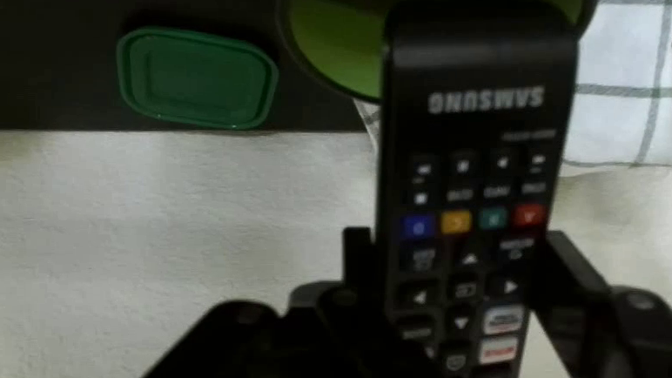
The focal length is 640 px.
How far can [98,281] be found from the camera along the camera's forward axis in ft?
1.33

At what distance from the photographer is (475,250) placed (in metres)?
0.15

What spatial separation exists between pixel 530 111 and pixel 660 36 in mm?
170

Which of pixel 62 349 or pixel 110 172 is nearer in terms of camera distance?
pixel 62 349

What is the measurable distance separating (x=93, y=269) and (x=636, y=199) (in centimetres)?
35.5

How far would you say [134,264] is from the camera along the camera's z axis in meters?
0.41

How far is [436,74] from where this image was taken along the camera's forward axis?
13.4 cm

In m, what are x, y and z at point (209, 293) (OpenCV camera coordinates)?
(-0.080, 0.066, 0.401)

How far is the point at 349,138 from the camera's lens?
1.458ft

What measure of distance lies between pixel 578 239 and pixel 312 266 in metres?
0.17

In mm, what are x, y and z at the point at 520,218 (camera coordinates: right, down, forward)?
(44, 7, 153)

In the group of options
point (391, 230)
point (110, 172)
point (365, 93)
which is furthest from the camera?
point (110, 172)

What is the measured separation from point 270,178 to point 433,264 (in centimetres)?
28.8

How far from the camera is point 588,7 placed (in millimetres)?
168

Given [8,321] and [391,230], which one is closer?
[391,230]

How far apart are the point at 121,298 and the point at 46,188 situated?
0.319 feet

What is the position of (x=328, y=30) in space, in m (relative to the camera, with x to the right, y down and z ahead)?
(-0.002, -0.044, 0.179)

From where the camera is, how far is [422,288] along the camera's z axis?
15.7 cm

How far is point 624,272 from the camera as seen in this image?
40.0 cm

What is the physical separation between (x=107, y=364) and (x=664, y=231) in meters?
0.36

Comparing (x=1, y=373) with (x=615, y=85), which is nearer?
(x=615, y=85)

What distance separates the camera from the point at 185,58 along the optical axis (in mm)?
366

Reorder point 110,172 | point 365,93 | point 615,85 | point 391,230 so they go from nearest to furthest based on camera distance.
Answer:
point 391,230
point 365,93
point 615,85
point 110,172
